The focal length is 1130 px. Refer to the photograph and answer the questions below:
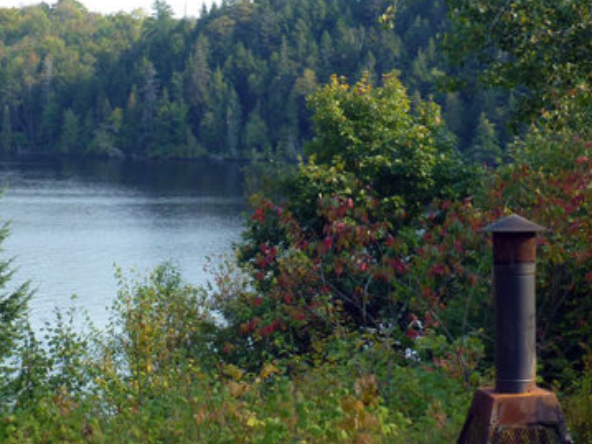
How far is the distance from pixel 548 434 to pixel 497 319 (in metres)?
0.55

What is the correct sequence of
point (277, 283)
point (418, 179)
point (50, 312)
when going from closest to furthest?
point (277, 283), point (418, 179), point (50, 312)

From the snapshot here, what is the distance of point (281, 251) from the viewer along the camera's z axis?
13.8 metres

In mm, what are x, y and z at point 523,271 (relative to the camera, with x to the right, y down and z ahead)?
(971, 210, 5010)

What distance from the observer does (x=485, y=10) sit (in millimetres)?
9717

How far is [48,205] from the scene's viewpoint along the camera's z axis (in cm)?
7020

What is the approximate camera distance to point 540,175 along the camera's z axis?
10639mm

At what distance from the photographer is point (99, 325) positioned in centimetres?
3755

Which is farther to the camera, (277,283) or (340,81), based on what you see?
(340,81)

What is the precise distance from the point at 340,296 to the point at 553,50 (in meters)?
3.93

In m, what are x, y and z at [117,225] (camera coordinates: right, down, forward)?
(-9.73, 0.18, 61.39)

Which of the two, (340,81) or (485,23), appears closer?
(485,23)

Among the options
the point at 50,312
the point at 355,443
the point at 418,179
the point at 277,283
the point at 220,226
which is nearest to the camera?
the point at 355,443

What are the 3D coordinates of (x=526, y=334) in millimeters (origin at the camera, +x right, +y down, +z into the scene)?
(991, 483, 5052)

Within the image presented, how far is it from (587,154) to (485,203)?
332 cm

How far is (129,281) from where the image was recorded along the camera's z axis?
44299 mm

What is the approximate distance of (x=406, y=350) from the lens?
11.1 metres

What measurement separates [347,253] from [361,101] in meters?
14.3

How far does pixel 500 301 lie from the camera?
5.07 metres

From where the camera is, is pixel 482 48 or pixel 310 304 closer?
pixel 482 48

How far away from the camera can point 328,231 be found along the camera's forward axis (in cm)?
1208

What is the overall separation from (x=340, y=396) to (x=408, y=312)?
25.0 feet

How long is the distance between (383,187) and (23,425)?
708 inches
